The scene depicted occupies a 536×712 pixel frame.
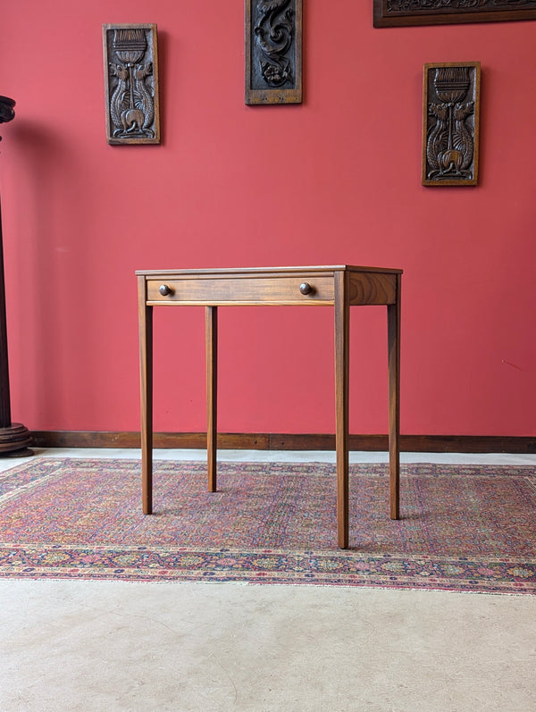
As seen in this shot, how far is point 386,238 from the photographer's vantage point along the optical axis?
3.25m

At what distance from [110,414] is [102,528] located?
1.27m

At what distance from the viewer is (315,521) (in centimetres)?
228

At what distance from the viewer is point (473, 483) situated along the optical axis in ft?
8.91

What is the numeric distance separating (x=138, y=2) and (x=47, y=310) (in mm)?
1450

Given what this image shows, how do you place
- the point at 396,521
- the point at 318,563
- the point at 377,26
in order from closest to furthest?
the point at 318,563 < the point at 396,521 < the point at 377,26

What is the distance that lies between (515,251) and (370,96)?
36.3 inches

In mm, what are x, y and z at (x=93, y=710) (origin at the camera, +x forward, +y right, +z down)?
(1254, -296, 602)

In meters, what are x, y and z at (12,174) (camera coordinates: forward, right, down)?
(3.45, -1.19, -0.85)

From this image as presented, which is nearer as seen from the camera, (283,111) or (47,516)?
(47,516)

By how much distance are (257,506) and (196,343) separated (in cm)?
113

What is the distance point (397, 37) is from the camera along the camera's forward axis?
319 centimetres

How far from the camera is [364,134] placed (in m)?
3.24

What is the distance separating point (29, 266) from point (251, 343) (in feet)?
3.64

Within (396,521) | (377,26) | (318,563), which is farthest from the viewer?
(377,26)

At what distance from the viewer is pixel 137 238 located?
3393 mm

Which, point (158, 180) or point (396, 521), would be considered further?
point (158, 180)

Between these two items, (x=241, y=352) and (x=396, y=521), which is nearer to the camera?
(x=396, y=521)

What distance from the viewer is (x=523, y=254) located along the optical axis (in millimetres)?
3199

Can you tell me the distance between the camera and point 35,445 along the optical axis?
3516mm

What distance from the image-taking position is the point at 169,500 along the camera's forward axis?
2535 mm

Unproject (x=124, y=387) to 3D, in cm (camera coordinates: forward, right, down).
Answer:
(345, -67, 15)

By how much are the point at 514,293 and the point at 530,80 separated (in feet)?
2.94
